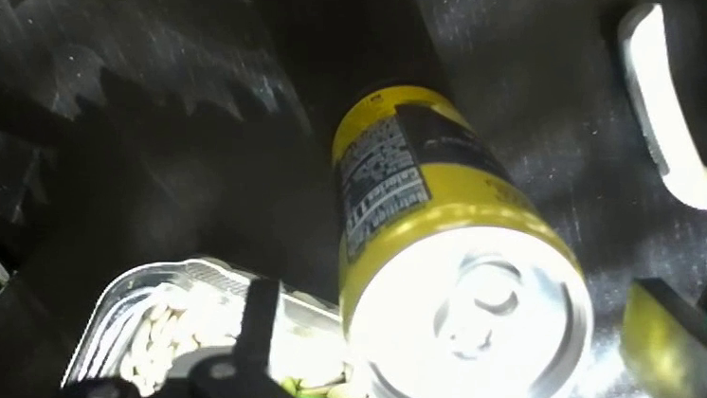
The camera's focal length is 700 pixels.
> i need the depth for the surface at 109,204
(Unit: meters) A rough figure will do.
0.29 meters
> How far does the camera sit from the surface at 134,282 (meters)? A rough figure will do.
0.25 meters
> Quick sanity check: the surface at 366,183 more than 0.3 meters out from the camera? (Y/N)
N
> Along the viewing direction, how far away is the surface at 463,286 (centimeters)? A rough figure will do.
16 centimeters
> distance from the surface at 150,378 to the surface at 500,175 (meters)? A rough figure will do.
0.18 meters
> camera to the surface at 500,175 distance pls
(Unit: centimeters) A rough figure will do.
18 centimeters
